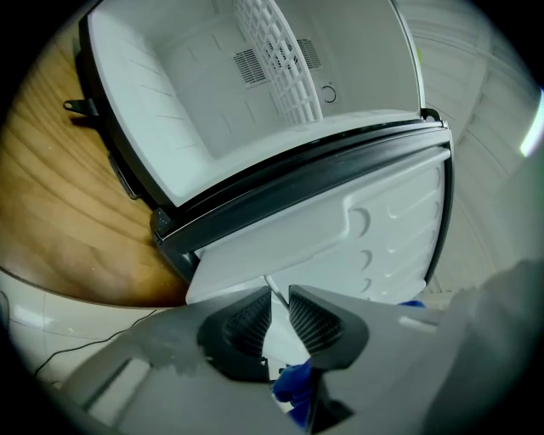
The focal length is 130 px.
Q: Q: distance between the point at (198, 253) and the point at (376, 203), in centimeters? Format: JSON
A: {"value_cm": 20.4}
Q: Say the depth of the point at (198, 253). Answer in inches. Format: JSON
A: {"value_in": 4.8}
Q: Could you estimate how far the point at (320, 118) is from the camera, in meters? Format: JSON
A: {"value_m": 0.144}
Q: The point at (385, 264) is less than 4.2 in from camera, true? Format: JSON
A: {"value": false}
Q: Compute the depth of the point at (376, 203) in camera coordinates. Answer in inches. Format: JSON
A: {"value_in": 4.8}
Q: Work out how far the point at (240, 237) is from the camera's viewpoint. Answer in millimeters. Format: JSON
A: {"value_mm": 113}
